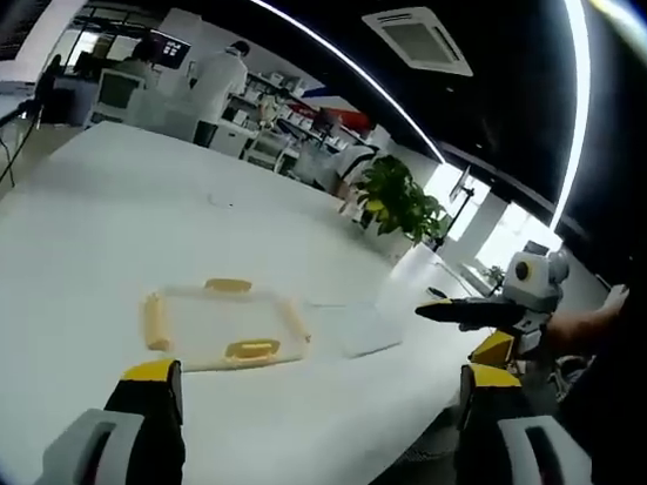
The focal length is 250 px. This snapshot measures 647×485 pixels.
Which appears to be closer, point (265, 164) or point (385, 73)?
point (265, 164)

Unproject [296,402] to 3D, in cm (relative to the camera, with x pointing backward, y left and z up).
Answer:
(-21.9, 2.8, -16.5)

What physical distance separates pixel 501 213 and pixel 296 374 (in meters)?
6.070

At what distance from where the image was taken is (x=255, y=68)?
431.0cm

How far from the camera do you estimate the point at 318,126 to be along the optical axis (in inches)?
161.36

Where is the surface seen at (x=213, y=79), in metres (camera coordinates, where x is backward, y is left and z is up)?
(-1.934, 1.111, 1.657)

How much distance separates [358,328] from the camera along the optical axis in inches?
16.03

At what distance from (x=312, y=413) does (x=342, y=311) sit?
0.223m

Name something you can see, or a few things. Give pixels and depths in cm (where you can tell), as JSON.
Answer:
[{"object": "broad white tabletop", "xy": [94, 219]}, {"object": "leafy potted plant", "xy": [400, 199], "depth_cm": 84.8}, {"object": "clear plastic food container", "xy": [226, 327]}]

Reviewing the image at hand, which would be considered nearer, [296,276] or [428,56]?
[296,276]

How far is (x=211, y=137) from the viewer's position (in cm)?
256.4

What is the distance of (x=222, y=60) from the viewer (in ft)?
6.058

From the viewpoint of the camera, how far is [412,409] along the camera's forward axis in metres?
0.281

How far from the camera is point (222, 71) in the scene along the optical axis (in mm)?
1920

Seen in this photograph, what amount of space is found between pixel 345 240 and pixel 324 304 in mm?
434

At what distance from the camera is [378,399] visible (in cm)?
27.4

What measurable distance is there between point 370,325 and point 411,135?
6.454 metres

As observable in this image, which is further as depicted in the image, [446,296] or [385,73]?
[385,73]
